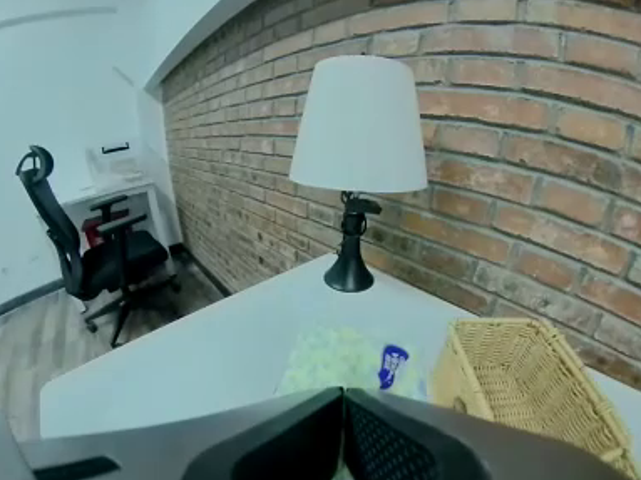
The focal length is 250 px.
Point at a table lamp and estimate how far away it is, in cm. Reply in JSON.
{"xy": [358, 136], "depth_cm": 28.4}
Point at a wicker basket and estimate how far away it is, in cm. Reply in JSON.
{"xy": [514, 373], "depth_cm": 29.2}
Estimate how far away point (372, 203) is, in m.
0.411
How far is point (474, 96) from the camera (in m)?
0.354
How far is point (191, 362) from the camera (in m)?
0.292
